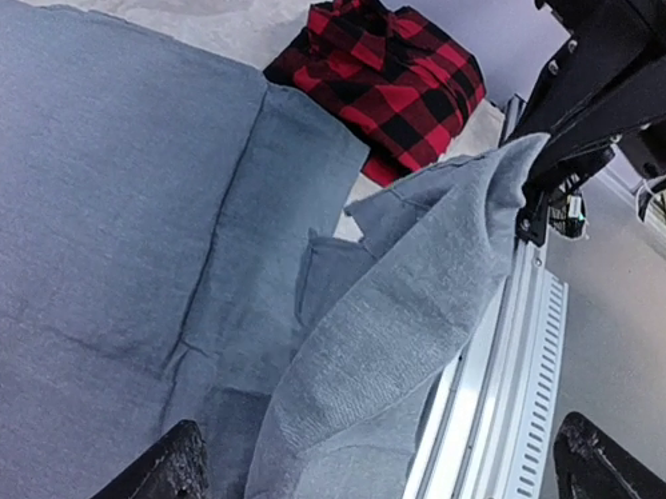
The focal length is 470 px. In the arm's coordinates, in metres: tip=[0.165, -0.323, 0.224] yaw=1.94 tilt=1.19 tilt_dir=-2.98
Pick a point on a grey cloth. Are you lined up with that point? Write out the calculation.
Grey cloth: at (139, 190)
Where the gripper would land if it went straight down: (222, 496)
Gap right in the picture ≈ -0.098 m
Gap up in the picture ≈ 0.207 m
Picture right, in the arm's axes = (cos(yaw), sin(yaw)) = (cos(1.94), sin(1.94)) = (-0.361, 0.933)
Picture up, in the arm's axes = (-sin(yaw), cos(yaw)) = (-0.933, -0.361)
Move = gap right × picture right + gap up × picture up = -0.098 × (-0.361, 0.933) + 0.207 × (-0.933, -0.361) = (-0.158, -0.166) m
Target = tip + move = (0.165, -0.323) + (-0.158, -0.166) = (0.007, -0.489) m
Distance to move = √((-0.158)² + (-0.166)²) = 0.229 m
Lined up (within 0.02 m)? 0.229 ≥ 0.02, so no
